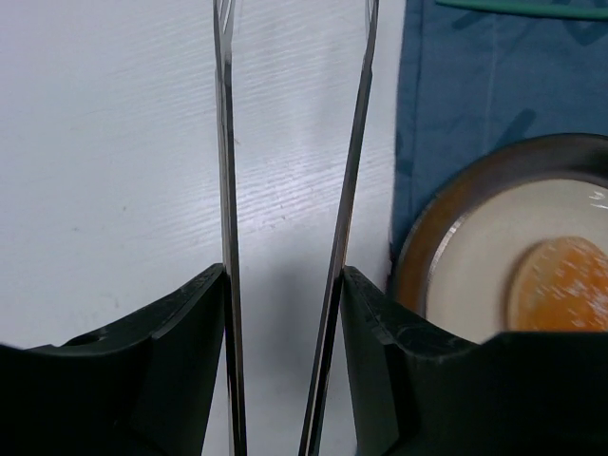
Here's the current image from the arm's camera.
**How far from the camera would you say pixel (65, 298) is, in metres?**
0.261

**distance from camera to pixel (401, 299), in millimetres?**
230

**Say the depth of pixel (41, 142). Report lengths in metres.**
0.264

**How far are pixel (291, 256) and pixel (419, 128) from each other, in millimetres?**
126

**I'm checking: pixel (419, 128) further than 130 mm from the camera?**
Yep.

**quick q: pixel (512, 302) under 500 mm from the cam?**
Yep.

